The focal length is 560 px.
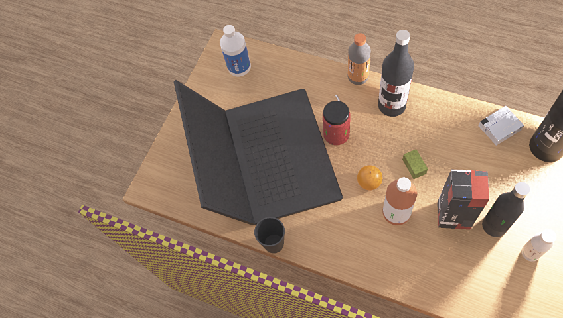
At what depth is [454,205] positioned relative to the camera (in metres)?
1.226

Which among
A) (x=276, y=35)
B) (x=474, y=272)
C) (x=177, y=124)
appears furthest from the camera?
(x=276, y=35)

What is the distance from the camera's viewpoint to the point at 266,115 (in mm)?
1534

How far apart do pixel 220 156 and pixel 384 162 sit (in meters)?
0.424

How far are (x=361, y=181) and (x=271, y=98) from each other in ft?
1.183

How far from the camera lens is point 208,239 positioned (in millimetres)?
2121

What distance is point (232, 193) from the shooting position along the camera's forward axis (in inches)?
53.81

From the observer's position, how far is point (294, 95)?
155.5 centimetres

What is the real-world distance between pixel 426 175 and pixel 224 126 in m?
0.544

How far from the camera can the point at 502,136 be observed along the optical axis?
4.670ft

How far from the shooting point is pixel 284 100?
1.551 meters

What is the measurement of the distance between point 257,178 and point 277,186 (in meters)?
0.056

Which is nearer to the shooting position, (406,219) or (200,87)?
(406,219)

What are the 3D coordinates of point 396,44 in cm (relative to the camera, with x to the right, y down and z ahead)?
(26.2, -26.2, 128.0)

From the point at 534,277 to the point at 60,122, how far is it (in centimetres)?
195.8

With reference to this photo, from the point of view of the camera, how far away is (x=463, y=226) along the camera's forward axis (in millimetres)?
1341

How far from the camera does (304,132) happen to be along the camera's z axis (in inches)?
59.07

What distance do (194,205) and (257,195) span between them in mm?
170

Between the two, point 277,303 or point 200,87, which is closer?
point 277,303

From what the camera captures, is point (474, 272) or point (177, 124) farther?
point (177, 124)

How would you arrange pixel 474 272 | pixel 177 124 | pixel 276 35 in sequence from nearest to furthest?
1. pixel 474 272
2. pixel 177 124
3. pixel 276 35

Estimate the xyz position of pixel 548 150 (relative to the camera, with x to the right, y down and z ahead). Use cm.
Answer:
(65.1, -2.2, 136.3)

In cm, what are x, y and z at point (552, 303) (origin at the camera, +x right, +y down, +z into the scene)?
(61.2, 32.8, 126.3)
